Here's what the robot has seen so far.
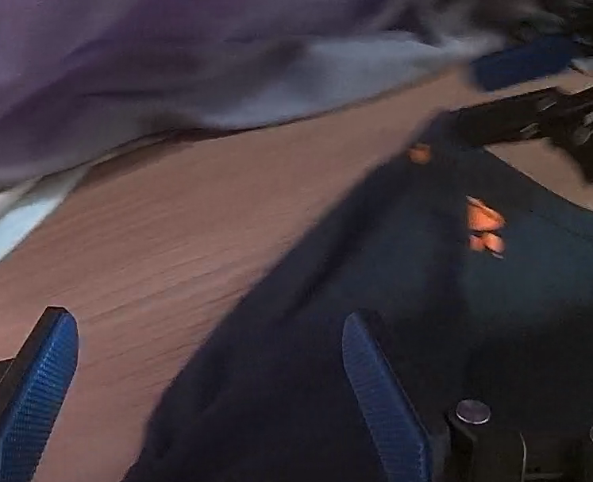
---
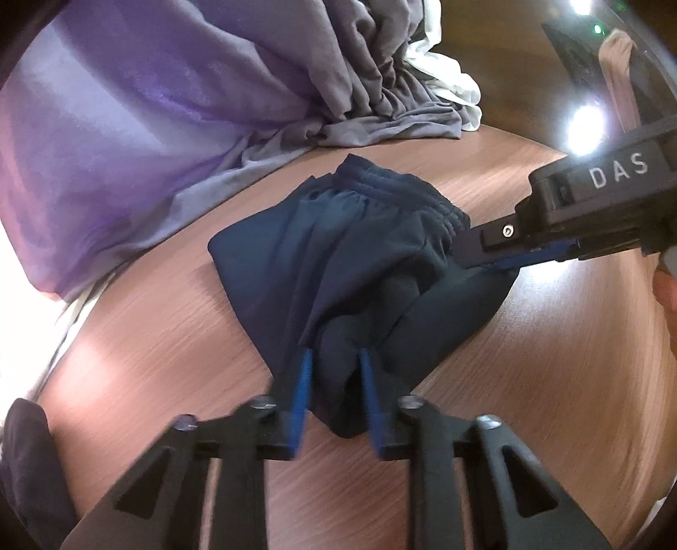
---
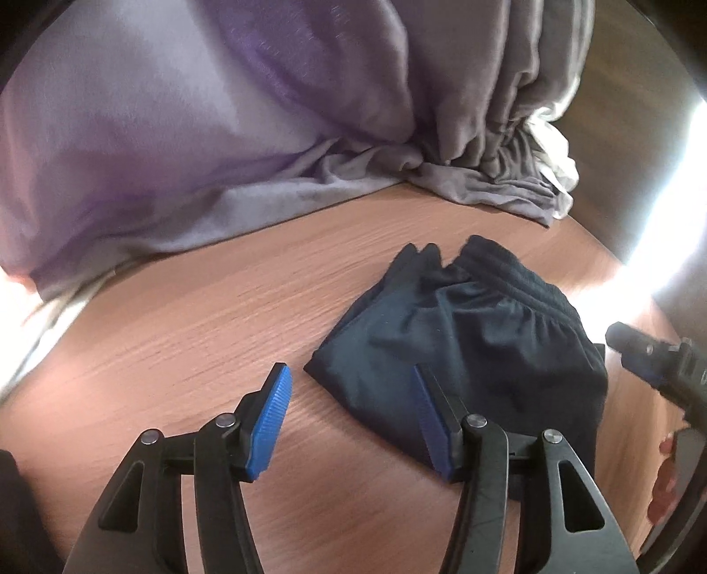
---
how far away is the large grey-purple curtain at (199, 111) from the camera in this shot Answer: Roughly 6 inches
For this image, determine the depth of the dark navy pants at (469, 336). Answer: Roughly 7 inches
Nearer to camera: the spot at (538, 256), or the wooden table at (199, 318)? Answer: The wooden table at (199, 318)
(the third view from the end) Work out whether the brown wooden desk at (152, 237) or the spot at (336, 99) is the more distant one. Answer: The spot at (336, 99)
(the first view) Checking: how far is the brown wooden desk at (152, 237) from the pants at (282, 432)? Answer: Roughly 6 inches
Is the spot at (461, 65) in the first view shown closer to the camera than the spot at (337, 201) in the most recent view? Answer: No
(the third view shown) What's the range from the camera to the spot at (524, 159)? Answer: Roughly 13 inches
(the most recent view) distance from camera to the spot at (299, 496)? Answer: Roughly 5 inches
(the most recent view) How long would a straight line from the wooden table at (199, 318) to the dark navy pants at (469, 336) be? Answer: Roughly 8 inches
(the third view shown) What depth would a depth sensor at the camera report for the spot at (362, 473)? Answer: Roughly 5 inches
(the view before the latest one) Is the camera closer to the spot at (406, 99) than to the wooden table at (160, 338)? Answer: No
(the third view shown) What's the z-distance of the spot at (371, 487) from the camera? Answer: Roughly 5 inches
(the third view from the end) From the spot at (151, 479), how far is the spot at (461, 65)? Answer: Roughly 15 inches
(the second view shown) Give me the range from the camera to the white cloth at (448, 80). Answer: Roughly 13 inches
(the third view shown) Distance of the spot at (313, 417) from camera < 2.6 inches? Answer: No
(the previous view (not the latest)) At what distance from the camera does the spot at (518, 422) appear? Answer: Roughly 4 inches
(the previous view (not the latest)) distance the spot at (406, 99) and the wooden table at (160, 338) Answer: Roughly 19 inches
